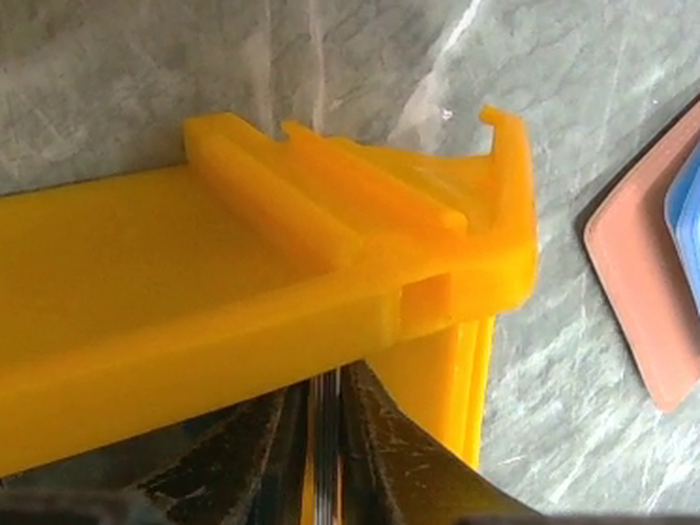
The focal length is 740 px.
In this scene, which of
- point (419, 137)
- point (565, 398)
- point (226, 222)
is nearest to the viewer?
point (226, 222)

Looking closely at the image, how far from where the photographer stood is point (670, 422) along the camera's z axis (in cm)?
29.8

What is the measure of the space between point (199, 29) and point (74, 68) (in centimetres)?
2.4

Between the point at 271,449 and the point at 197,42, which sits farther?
the point at 197,42

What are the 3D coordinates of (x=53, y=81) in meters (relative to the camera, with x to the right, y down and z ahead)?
(-0.053, -0.032, 0.129)

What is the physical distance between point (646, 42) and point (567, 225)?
54 millimetres

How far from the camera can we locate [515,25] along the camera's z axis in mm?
176

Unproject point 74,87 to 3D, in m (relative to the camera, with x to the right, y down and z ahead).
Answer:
(-0.050, -0.032, 0.131)

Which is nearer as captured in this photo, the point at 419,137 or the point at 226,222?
the point at 226,222

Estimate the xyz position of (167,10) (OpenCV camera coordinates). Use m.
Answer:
(-0.033, -0.046, 0.134)

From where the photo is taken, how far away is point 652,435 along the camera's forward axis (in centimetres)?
29.5

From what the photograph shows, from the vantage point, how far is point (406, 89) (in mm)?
167

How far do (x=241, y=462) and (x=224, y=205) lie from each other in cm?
4.9

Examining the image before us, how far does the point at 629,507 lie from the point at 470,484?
0.269 m

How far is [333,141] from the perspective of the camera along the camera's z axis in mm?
147

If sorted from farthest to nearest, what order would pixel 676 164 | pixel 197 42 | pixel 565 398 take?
pixel 565 398
pixel 676 164
pixel 197 42

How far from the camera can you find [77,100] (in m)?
0.132

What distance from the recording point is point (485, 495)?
0.075 metres

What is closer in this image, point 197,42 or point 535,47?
point 197,42

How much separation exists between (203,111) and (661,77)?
0.444 feet

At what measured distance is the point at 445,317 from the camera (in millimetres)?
99

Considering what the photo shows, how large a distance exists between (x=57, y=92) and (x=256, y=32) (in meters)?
0.040

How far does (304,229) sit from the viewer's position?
0.103 m
